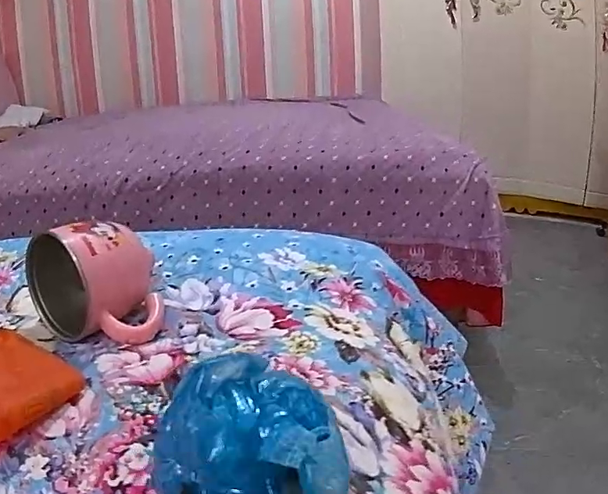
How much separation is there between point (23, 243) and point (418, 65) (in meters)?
2.110

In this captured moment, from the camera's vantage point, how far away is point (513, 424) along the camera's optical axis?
0.916 m

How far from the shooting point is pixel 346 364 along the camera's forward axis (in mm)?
262

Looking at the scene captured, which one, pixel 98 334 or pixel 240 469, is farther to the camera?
pixel 98 334

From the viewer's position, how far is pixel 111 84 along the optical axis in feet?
8.928

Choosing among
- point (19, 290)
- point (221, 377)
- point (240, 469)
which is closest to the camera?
point (240, 469)

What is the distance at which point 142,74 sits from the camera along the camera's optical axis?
271.9 cm

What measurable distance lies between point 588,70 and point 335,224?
209.3 centimetres

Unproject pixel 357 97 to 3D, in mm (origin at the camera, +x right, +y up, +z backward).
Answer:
(307, 833, -2574)

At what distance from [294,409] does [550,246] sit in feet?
7.013

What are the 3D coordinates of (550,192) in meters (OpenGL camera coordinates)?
(1.331, 0.352, -2.368)

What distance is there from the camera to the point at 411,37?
2.116m

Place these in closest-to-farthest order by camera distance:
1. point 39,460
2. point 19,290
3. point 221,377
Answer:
point 221,377 < point 39,460 < point 19,290

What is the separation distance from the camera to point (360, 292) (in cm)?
34.1

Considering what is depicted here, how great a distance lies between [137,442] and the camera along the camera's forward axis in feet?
0.670

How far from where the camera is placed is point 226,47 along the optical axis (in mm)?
2685

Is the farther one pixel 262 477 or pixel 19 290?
pixel 19 290

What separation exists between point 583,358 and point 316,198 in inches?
34.06

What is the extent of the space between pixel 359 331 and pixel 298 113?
1.419 m

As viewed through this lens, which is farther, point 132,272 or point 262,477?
point 132,272

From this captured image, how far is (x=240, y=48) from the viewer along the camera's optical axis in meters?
2.692

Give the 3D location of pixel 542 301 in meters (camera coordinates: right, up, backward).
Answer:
(0.802, -0.142, -1.469)

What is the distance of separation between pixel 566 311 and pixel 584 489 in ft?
2.578
